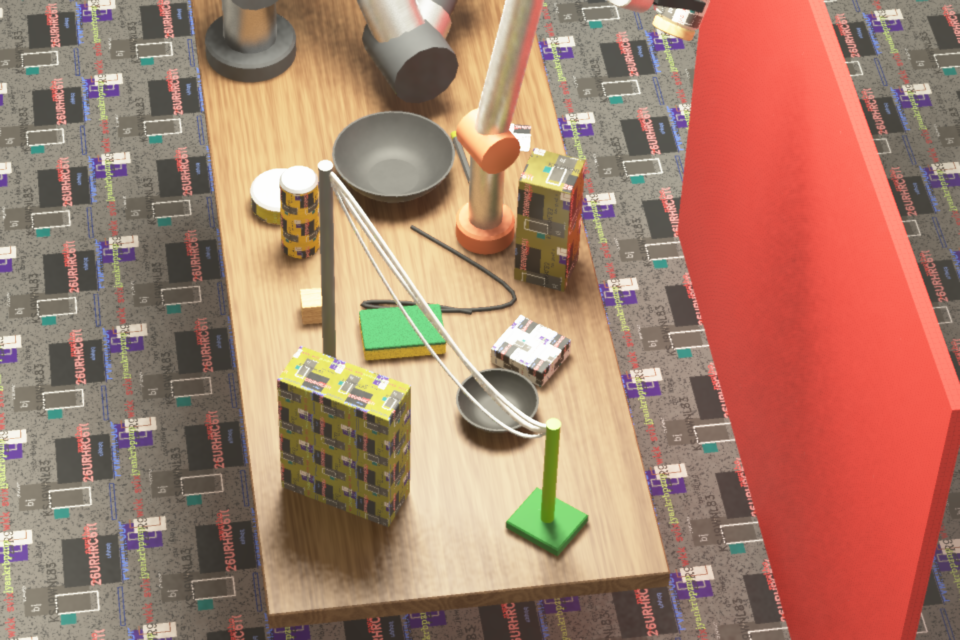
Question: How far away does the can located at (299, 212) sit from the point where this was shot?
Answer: 3.84 meters

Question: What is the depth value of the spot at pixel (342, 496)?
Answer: 3.59 meters

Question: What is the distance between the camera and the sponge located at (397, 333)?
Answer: 3.79 meters

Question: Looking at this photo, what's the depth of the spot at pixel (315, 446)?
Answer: 3.54 meters

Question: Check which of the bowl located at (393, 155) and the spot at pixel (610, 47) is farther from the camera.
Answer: the spot at pixel (610, 47)

